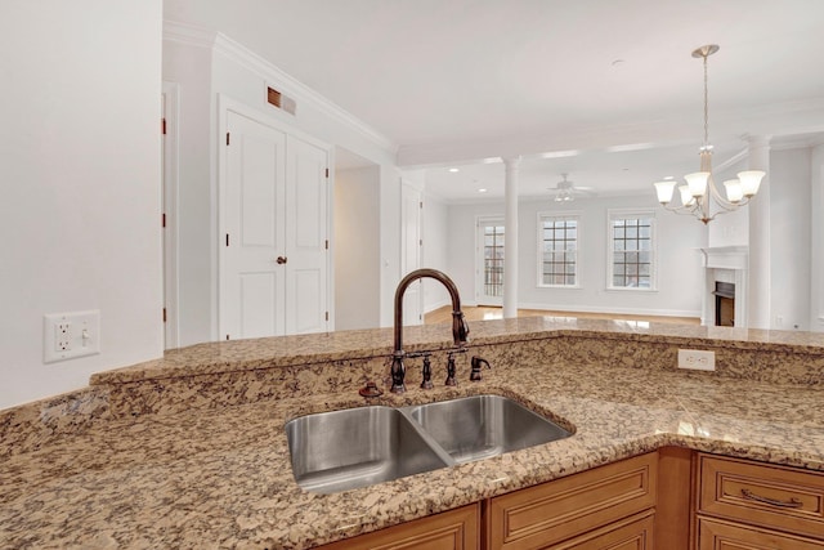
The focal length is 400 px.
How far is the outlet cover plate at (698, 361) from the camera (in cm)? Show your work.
Edges: (677, 358), (715, 361)
Real size ≈ 14.5 cm
Apparent size = √((715 − 677)² + (361 − 358)²) = 38 px
Distance from the camera = focal length × real size ÷ apparent size = 400 × 14.5 ÷ 38 = 152.6 cm
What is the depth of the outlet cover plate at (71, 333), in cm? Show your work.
Edges: (43, 336), (100, 336)
Real size ≈ 13.8 cm
Apparent size = 100 − 43 = 57 px
Distance from the camera = focal length × real size ÷ apparent size = 400 × 13.8 ÷ 57 = 96.8 cm
